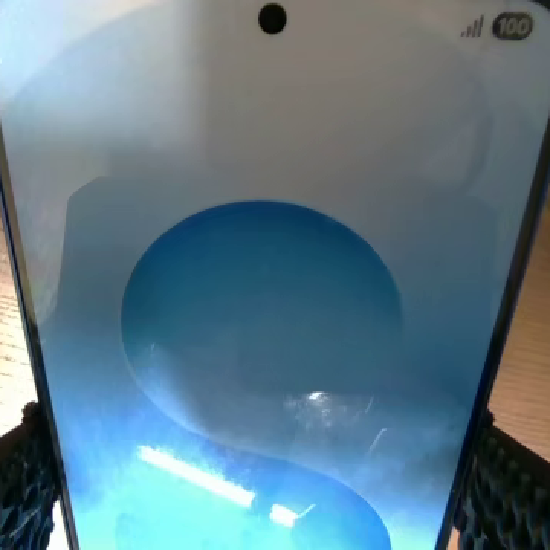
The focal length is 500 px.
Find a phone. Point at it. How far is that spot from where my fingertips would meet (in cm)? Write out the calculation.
Where the fingertips would meet: pixel (258, 451), depth ≈ 9.5 cm
Phone: pixel (274, 159), depth ≈ 6.9 cm
Ahead = object depth - fingertip depth = 6.9 - 9.5 = -2.6 cm
Right of the fingertips ≈ 0.3 cm
Down from the fingertips ≈ -5.0 cm
Straight-line distance = √(ahead² + right² + down²) = √((-2.6)² + 0.3² + (-5.0)²) = 5.6 cm
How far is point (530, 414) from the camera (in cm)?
32.0
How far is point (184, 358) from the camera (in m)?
0.080
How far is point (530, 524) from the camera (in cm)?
7.6
